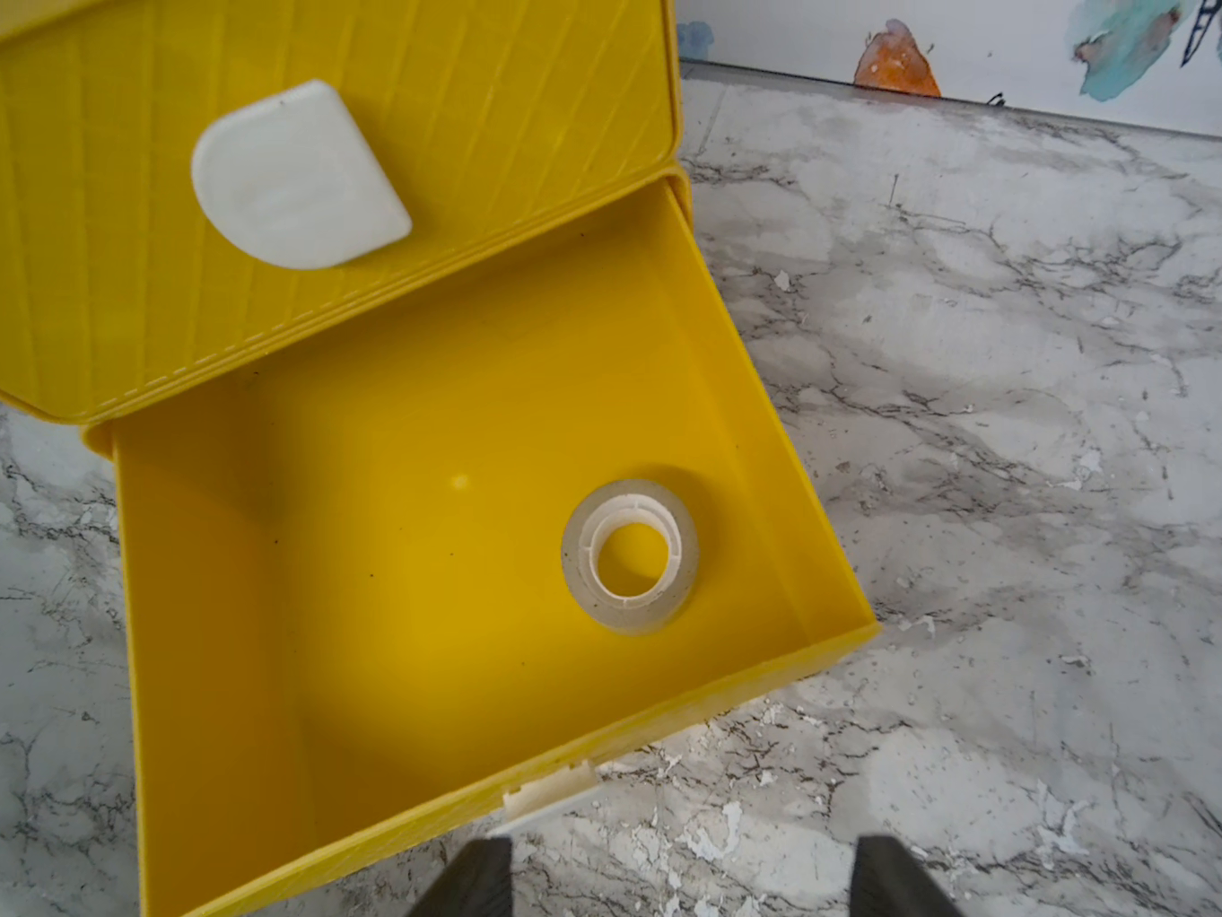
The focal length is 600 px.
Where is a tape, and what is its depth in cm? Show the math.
Pixel: (638, 502)
Edge pixels: (580, 605), (683, 503)
Apparent size = √((683 - 580)² + (605 - 503)²) = 145 px
Physical size ≈ 4.5 cm
Distance from the camera = focal length · physical size / apparent size = 600 · 4.5 / 145 = 18.6 cm
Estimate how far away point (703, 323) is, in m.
0.20
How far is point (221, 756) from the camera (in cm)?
17.2
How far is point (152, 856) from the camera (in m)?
0.14
